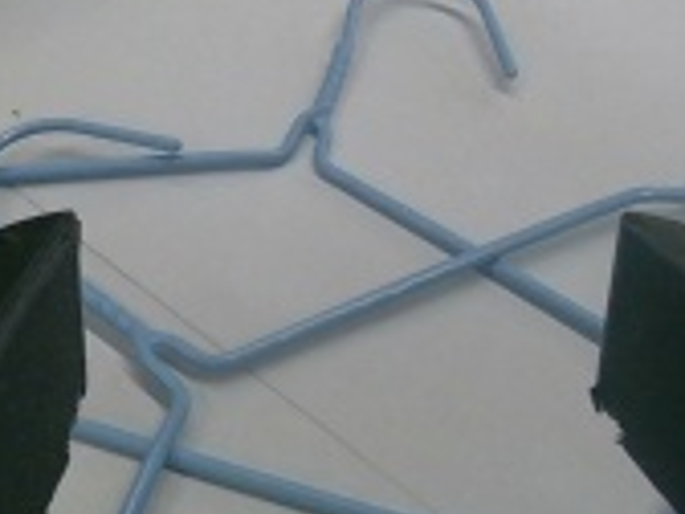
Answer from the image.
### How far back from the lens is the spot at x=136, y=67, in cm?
In camera coordinates, the spot at x=136, y=67 has a depth of 29.1 cm.

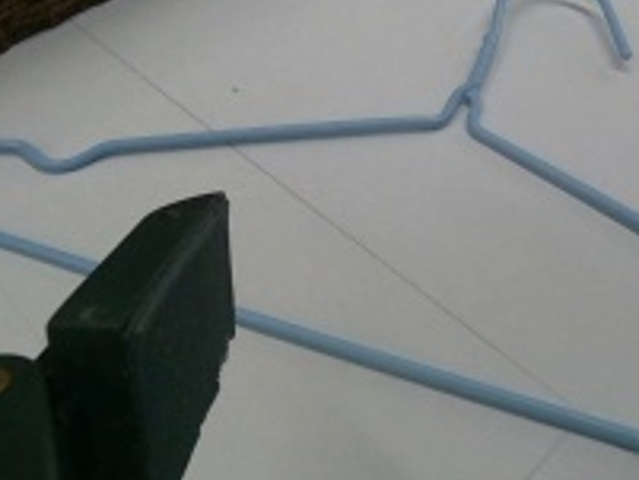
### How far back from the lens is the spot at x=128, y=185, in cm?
In camera coordinates, the spot at x=128, y=185 has a depth of 26.0 cm.

